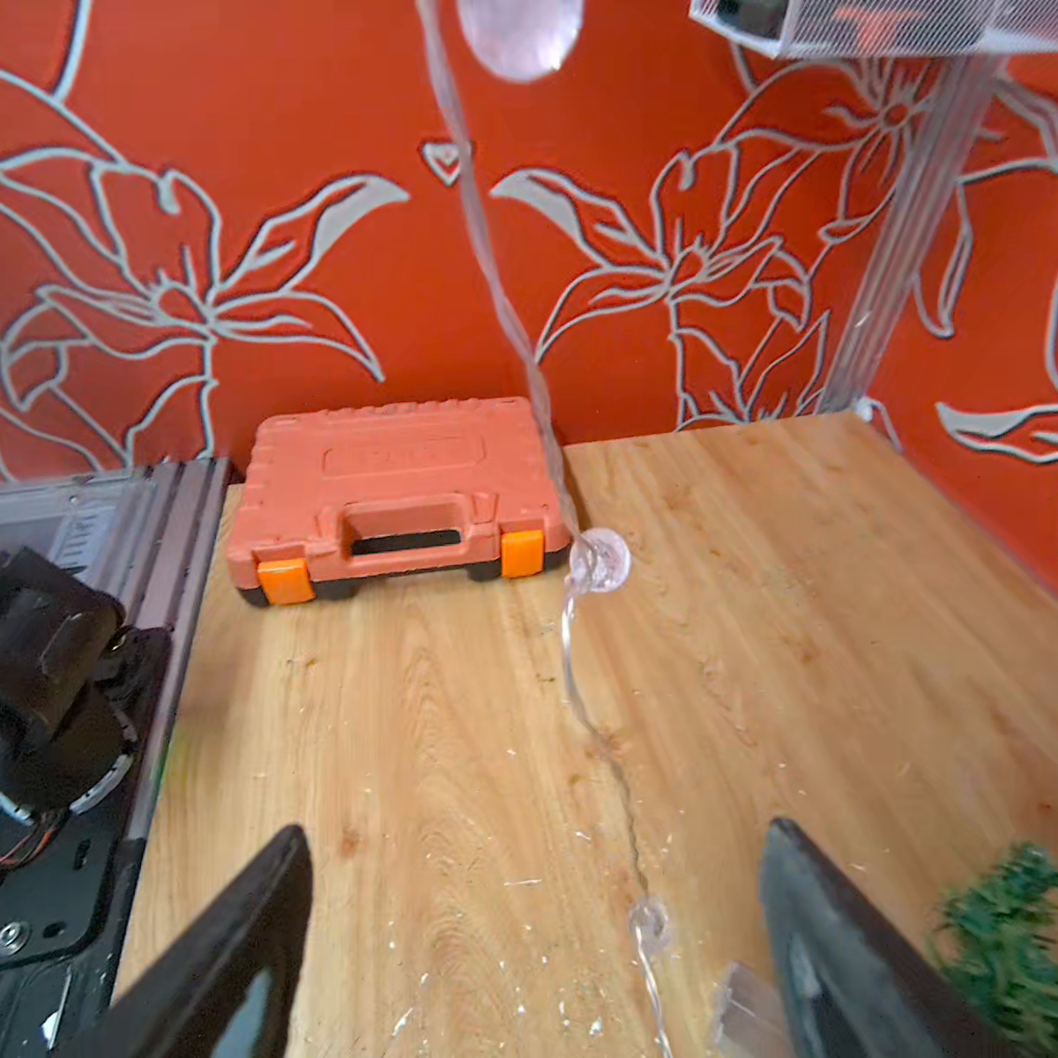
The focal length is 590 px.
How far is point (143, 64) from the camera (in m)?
0.42
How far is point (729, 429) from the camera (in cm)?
68.3
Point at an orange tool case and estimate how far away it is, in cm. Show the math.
Pixel: (390, 490)
Edges: (236, 514), (551, 482)
Span in the image = sqrt((551 - 236)^2 + (514 - 482)^2) = 317 px
Actual span: about 25.6 cm
Depth = focal length * actual span / span in the image = 590 * 25.6 / 317 = 47.6 cm
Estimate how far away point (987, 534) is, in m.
0.59
